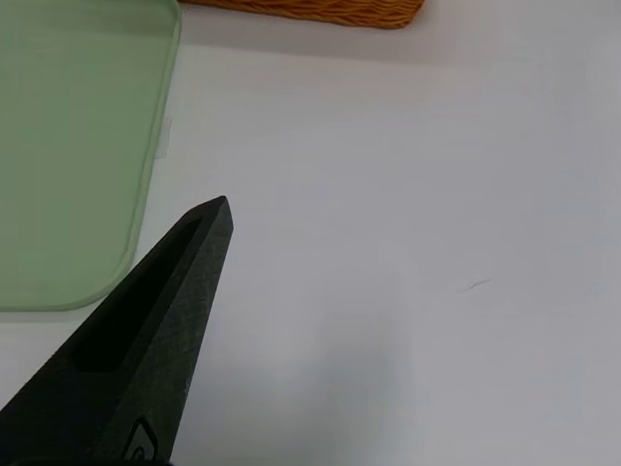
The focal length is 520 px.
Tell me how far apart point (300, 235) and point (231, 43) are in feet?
0.575

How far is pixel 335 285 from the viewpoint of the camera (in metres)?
0.300

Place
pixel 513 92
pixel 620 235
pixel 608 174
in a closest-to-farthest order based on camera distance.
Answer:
1. pixel 620 235
2. pixel 608 174
3. pixel 513 92

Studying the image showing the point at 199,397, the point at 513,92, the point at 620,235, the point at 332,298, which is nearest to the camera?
the point at 199,397

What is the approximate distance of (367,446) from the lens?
25.5 centimetres

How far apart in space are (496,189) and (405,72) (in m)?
0.121

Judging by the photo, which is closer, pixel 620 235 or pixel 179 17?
pixel 620 235

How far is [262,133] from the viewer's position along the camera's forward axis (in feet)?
1.171

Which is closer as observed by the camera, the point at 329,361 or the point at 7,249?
the point at 329,361

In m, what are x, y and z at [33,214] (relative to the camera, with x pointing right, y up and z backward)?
(-0.154, 0.011, -0.318)

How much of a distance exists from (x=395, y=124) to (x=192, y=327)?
0.292m

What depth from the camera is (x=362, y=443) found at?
256 millimetres

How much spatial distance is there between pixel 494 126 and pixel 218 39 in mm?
215

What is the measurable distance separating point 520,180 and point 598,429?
0.165 meters

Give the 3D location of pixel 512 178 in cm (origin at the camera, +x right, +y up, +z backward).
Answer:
(13.9, 3.7, -34.3)

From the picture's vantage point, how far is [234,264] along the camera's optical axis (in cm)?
30.6

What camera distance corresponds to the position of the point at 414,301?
295 millimetres

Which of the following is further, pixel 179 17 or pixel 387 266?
pixel 179 17

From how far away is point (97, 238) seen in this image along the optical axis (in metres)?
0.311

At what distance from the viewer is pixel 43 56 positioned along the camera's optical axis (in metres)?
0.381

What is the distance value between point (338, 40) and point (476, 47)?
4.45 inches

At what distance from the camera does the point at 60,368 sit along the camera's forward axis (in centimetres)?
7.9

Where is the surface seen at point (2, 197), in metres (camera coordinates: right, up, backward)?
(-0.173, 0.020, -0.323)
